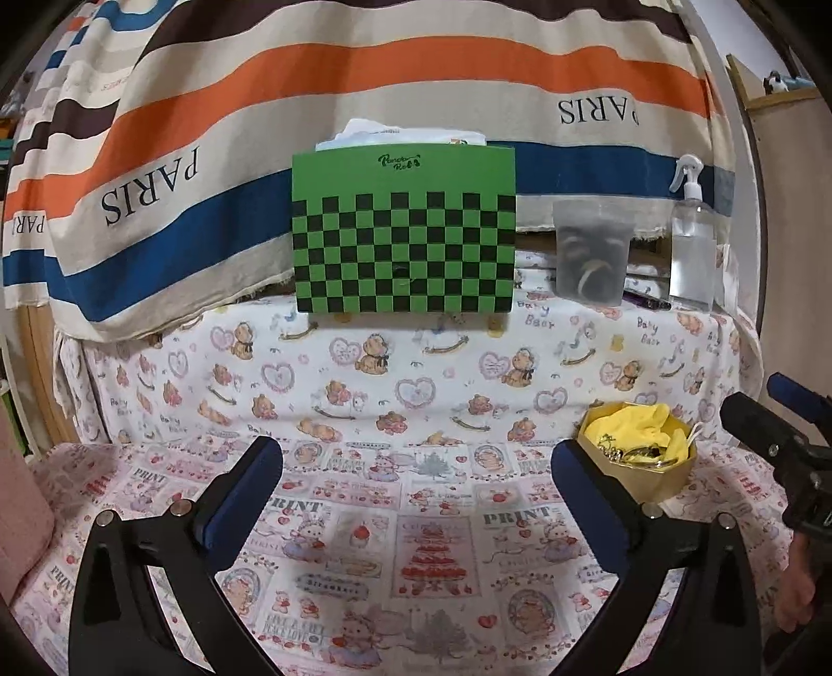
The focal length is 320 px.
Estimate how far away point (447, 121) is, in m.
0.286
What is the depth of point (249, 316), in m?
0.275
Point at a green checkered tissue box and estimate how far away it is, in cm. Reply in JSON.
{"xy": [397, 229], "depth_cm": 22.3}
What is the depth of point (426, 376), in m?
0.282
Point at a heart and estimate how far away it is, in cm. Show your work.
Pixel: (417, 393)
Edge pixels: (396, 396), (435, 390)
Size in pixels = √((435 - 396)² + (396 - 390)²) = 39 px
Actual size ≈ 3.6 cm
Distance from the camera = focal length · actual size / size in pixels = 320 · 3.6 / 39 = 29.5 cm
